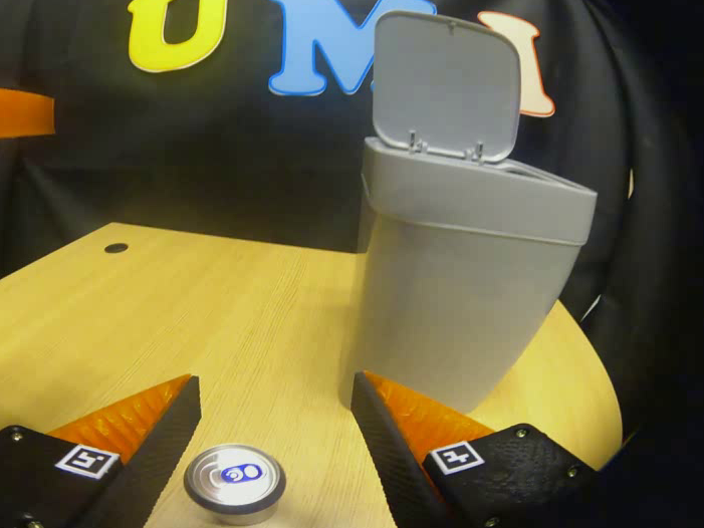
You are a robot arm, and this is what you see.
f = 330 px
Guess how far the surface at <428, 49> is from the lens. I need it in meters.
0.294 m.
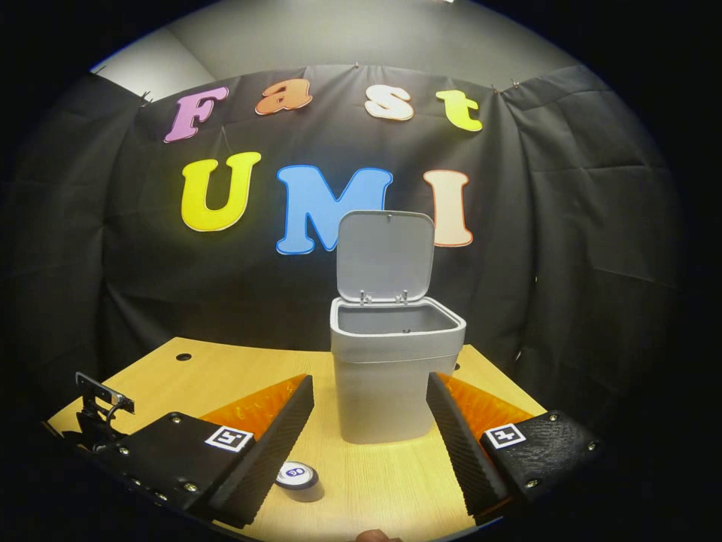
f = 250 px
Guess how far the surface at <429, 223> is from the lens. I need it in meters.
0.477 m.
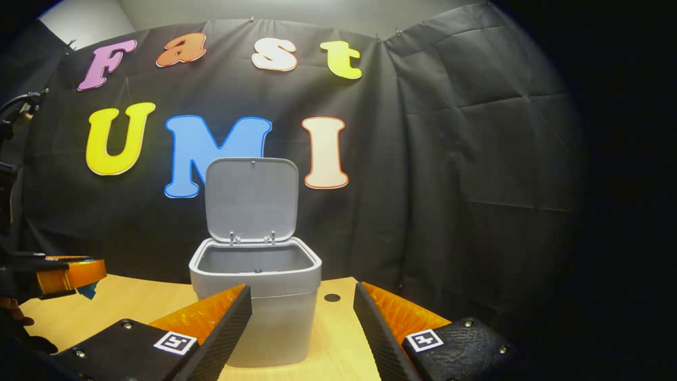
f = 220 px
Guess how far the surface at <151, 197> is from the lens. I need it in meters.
0.500 m.
